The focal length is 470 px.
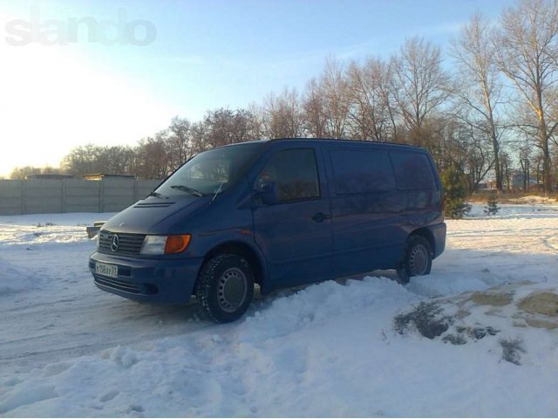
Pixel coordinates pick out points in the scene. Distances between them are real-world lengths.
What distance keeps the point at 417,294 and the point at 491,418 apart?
3.18m

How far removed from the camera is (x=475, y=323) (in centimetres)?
406

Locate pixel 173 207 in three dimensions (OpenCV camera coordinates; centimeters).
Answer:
(-116, -2, 511)

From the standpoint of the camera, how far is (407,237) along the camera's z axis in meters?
6.93

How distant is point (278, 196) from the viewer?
5.45m

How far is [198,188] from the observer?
548cm

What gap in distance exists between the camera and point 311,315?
499 cm

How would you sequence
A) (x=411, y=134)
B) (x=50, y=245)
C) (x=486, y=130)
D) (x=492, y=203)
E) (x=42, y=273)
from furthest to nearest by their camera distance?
(x=486, y=130), (x=411, y=134), (x=492, y=203), (x=50, y=245), (x=42, y=273)

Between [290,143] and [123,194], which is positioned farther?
[123,194]

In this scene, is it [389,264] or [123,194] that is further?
[123,194]

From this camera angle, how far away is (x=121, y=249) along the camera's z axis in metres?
5.12

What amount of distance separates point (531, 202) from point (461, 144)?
10715 millimetres

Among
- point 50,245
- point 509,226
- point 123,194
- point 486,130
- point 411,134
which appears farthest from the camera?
point 486,130

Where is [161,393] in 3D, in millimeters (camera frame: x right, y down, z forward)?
(-824, 1290, 3289)

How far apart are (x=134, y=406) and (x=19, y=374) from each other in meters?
1.25

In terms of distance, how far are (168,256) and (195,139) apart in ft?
159

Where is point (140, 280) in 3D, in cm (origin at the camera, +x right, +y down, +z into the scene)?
(-141, 72, 477)

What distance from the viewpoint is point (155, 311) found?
18.5ft

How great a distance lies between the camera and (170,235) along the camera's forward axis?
15.5 ft

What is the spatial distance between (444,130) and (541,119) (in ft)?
36.3

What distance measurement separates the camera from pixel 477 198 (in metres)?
43.9

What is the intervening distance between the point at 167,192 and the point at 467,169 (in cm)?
4971

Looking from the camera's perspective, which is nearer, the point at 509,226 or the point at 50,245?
the point at 50,245
